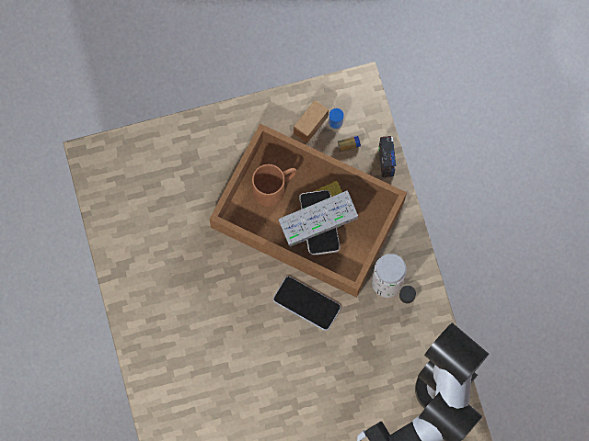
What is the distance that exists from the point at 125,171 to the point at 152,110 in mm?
885

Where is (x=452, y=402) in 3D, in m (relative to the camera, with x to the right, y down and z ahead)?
(0.319, 0.370, 3.506)

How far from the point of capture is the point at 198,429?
3.933 metres

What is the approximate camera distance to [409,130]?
4.950 metres

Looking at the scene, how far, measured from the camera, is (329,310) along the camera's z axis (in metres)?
4.002

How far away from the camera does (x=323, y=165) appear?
4.077 m

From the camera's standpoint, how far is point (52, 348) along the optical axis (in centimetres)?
477.1

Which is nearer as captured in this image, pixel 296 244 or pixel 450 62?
pixel 296 244

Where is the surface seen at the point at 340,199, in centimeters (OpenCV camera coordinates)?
(10.6, -4.7, 394.8)

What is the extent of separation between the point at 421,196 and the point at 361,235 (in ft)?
2.858

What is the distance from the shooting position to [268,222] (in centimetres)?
406.4

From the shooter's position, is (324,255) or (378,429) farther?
(324,255)

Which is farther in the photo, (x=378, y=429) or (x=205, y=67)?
(x=205, y=67)

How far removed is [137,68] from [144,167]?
3.125ft

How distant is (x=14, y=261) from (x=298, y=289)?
1142 millimetres

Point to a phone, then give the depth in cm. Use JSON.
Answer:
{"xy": [306, 303], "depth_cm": 400.7}

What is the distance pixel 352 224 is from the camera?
4065mm

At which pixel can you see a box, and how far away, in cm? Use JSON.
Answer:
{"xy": [310, 121], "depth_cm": 408.0}

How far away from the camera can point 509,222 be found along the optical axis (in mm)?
4878
